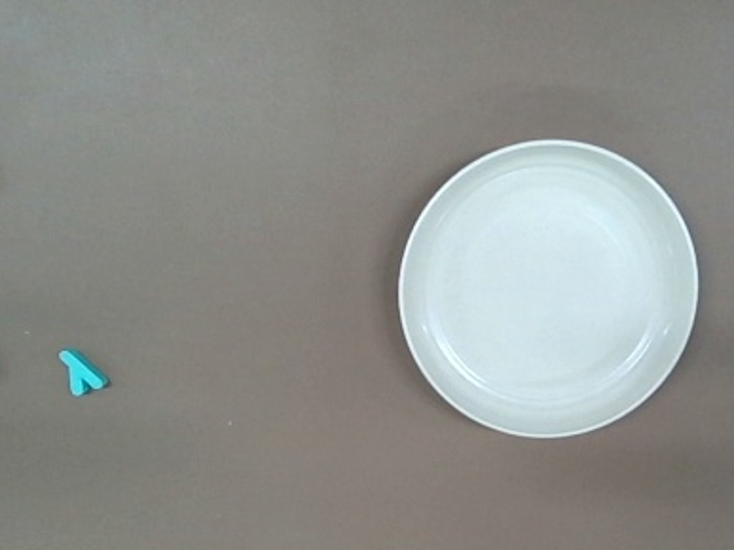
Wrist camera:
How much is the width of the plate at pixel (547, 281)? 197 millimeters
